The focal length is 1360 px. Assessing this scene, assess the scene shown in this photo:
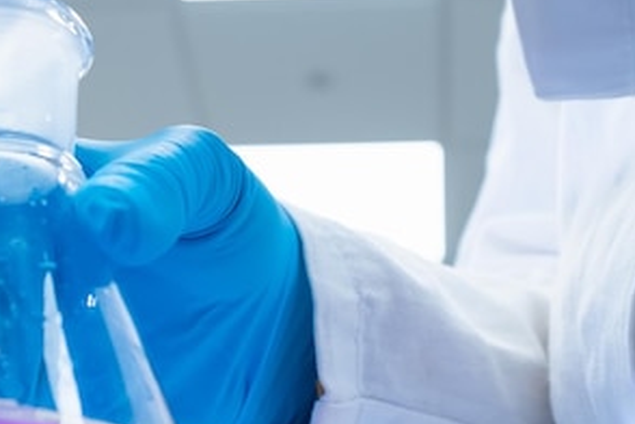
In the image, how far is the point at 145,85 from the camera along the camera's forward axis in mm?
2571

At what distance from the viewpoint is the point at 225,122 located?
271 centimetres

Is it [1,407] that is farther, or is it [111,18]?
[111,18]

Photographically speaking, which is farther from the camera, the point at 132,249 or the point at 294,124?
the point at 294,124

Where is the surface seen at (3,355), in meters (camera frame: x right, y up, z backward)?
(-0.08, -0.04, -0.37)

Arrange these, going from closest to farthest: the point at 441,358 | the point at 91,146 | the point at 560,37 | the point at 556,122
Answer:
the point at 560,37 < the point at 91,146 < the point at 441,358 < the point at 556,122

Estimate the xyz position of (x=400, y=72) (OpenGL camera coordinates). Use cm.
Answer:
(15, 26, -253)

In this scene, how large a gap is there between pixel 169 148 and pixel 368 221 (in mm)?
2604

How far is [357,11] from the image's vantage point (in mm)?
2374

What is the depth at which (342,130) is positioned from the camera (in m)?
2.70

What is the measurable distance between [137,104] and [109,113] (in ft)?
0.20

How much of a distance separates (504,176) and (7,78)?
55 centimetres

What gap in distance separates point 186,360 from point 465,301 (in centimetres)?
17

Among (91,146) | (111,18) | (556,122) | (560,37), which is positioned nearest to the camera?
(560,37)

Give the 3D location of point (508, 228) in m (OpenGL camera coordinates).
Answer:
(0.12, -0.01, -0.91)

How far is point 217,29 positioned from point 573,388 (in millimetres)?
1864

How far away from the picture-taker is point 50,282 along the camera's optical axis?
394 mm

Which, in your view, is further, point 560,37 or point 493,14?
point 493,14

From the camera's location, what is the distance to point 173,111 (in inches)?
105

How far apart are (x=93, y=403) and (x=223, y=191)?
0.58 feet

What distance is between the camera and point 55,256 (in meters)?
0.40

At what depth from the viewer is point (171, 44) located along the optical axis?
8.07ft

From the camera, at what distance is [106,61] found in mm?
2494
